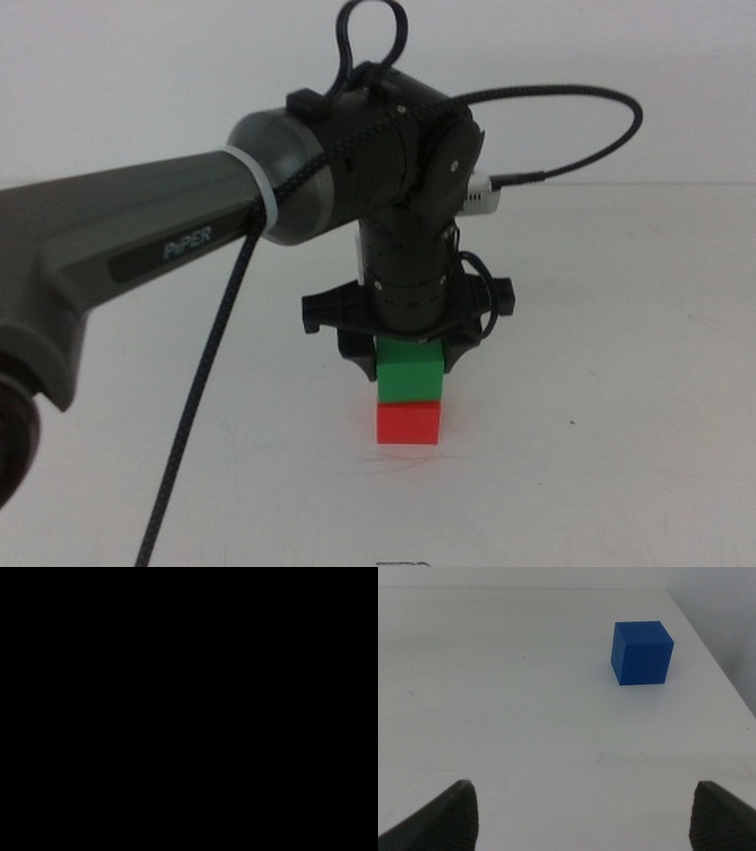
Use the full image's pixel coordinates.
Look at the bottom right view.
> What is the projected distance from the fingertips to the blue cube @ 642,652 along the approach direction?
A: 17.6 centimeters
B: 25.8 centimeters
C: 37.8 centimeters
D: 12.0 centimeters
B
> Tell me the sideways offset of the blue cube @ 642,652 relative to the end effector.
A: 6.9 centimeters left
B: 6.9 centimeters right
B
